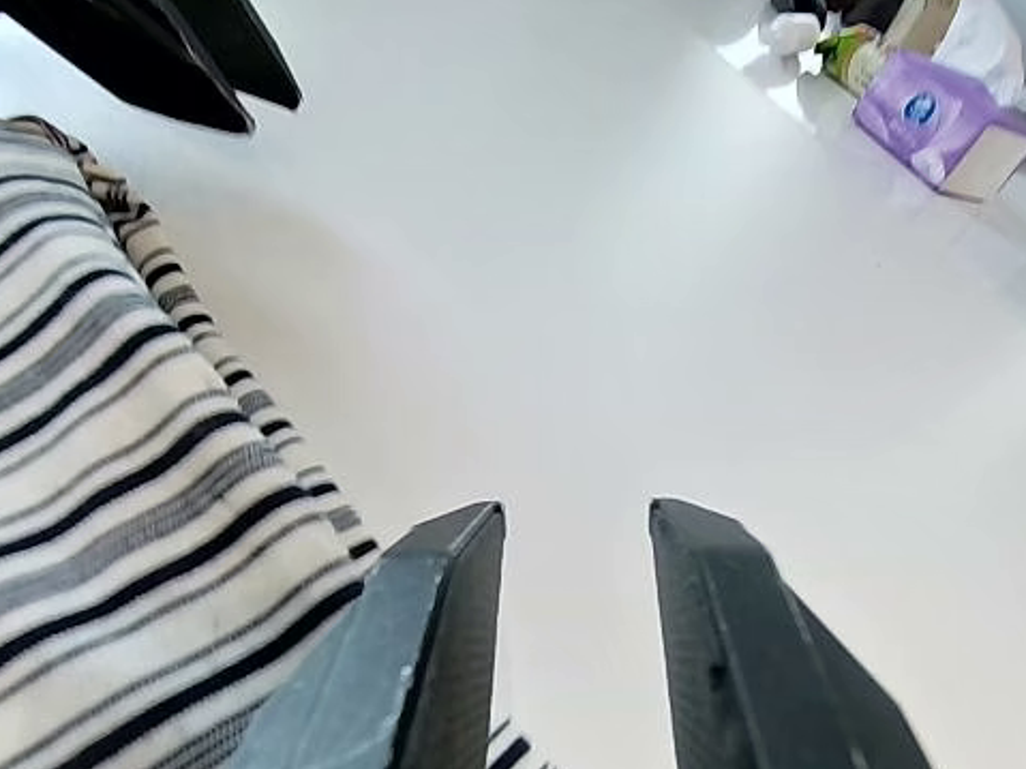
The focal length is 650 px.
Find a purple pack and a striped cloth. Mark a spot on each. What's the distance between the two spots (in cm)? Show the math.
Purple pack: at (934, 116), depth: about 59.8 cm
Striped cloth: at (133, 547), depth: about 13.8 cm
Offset across the image: about 54.3 cm
Depth offset = 59.8 - 13.8 = 46.0 cm
Total distance = sqrt(offset across the image^2 + depth offset^2) = sqrt(54.3^2 + 46.0^2) = 71.2 cm
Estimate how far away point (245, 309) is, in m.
0.205
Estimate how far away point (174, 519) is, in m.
0.144
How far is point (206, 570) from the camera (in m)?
0.140
